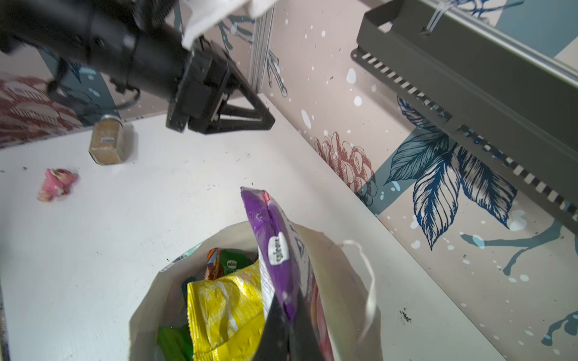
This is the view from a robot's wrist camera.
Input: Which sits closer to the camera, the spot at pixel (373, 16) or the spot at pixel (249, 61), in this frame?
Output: The spot at pixel (373, 16), I think.
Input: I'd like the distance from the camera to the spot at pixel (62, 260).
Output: It's about 35.2 cm away.
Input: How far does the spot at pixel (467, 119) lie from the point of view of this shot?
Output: 25.9 cm.
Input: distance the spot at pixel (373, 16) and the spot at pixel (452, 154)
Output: roughly 30.6 cm
